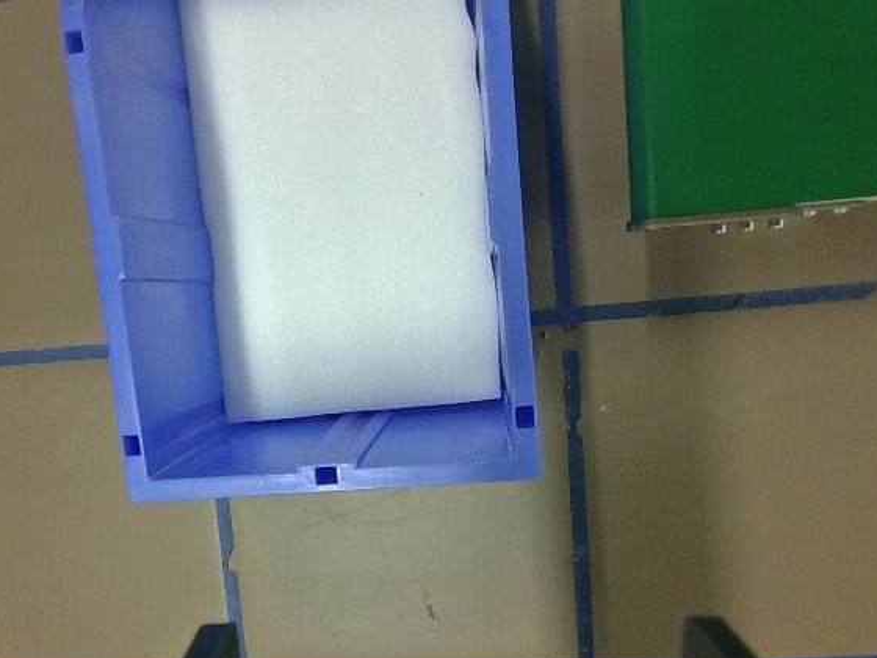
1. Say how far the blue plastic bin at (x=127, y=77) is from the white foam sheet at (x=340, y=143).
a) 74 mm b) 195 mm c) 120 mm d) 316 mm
c)
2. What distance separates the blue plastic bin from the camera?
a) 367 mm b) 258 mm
a)
